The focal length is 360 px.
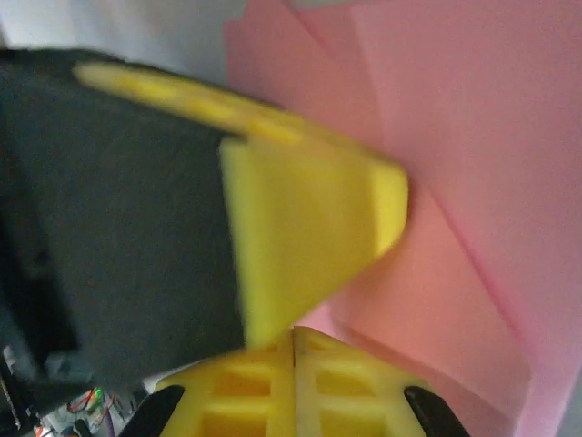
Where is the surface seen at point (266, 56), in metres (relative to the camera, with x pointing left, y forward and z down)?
(0.006, 0.094, -0.043)

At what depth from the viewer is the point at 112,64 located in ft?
0.239

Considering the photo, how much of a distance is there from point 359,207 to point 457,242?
0.026 m

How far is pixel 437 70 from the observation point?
0.065 metres

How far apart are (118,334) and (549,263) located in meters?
0.075

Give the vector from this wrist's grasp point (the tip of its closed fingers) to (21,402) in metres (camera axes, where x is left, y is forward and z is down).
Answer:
(0.229, 0.208, 0.123)

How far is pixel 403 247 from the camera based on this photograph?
0.082 metres

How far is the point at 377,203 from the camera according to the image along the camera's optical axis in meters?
0.064

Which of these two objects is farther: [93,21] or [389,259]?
[93,21]

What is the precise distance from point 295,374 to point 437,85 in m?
0.061

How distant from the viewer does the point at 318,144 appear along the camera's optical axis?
6.3 cm

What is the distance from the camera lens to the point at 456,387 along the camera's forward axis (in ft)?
0.271

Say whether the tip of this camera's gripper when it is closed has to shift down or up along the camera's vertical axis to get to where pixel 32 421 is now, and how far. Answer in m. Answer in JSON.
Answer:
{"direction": "down", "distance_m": 0.139}

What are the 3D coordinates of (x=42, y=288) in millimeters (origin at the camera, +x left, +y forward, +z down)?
(46, 66, 13)

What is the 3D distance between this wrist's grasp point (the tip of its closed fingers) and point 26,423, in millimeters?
332

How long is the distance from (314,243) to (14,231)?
51 mm

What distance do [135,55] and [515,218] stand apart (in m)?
0.146

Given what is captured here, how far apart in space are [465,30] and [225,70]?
0.069 metres

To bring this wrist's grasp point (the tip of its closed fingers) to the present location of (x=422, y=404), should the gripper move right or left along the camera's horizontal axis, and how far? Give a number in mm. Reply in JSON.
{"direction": "right", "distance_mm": 21}

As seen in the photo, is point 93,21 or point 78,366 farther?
point 93,21

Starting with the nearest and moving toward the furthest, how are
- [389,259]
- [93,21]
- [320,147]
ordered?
1. [320,147]
2. [389,259]
3. [93,21]

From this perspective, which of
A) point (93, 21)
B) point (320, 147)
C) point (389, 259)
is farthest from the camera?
point (93, 21)

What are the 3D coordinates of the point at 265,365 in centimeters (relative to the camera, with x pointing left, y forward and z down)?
(0.5, 7.2, 3.0)

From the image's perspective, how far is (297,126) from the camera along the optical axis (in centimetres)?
7.4

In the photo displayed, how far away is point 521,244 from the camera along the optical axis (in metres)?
0.064

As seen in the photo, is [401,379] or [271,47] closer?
[401,379]

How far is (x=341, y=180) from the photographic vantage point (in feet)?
0.187
